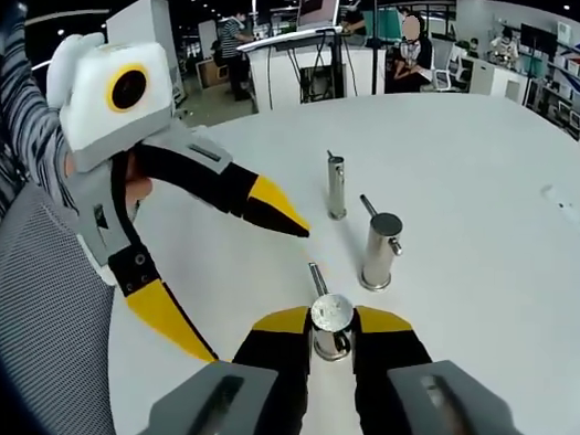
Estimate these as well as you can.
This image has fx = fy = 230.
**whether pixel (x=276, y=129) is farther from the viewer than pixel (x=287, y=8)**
No.

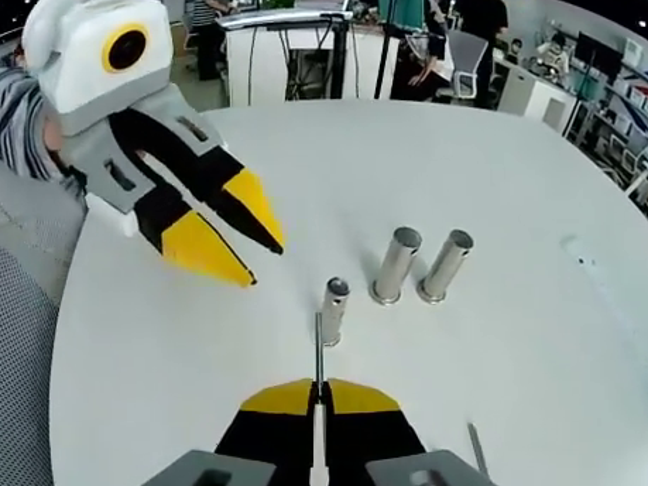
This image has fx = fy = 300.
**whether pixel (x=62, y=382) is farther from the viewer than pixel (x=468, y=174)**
No.

